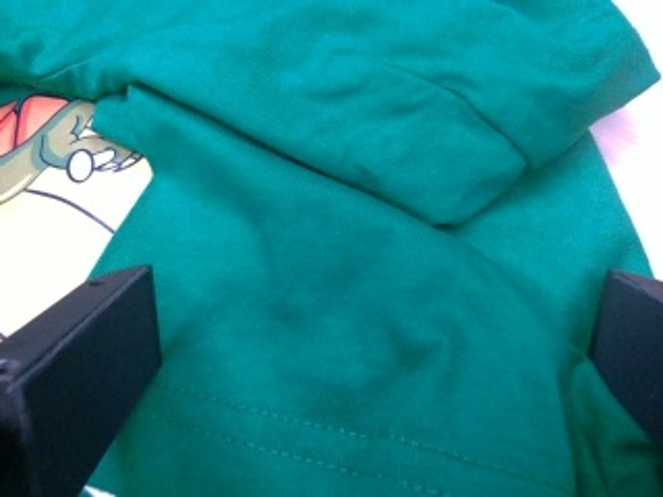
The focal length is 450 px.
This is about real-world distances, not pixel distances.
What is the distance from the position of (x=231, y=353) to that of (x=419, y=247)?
0.129 ft

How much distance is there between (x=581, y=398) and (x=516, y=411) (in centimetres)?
1.2

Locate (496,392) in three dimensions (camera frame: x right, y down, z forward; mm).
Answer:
(27, 24, 75)

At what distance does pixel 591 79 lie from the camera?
0.089 m

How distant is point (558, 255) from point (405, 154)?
3.6cm

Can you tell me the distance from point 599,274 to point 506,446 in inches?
1.52

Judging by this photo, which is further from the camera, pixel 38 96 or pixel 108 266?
pixel 38 96

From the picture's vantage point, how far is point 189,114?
9.5 centimetres

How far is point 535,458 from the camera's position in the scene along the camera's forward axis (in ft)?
0.230

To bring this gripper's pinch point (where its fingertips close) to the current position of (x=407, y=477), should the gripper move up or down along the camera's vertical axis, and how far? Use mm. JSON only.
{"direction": "down", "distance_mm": 29}

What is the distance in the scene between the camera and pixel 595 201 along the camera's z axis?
92 mm

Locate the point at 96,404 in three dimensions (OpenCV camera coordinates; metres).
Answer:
(-0.032, 0.021, 0.061)

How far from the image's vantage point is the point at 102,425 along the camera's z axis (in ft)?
0.207

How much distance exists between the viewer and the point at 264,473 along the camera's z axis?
72mm

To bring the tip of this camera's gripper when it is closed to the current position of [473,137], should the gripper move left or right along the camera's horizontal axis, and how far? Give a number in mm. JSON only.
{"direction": "right", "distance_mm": 20}

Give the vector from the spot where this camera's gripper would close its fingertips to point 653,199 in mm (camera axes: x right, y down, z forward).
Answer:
(78, -19, 7)

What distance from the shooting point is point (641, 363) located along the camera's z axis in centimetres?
7.2

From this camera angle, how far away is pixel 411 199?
88mm

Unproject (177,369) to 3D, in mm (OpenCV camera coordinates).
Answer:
(-27, 21, 79)

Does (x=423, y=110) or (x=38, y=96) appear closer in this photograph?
(x=423, y=110)

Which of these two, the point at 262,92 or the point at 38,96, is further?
the point at 38,96

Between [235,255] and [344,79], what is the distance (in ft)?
0.139

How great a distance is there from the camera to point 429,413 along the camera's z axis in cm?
7.4

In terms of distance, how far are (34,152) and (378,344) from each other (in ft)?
0.297

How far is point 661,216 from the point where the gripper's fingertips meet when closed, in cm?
8.0
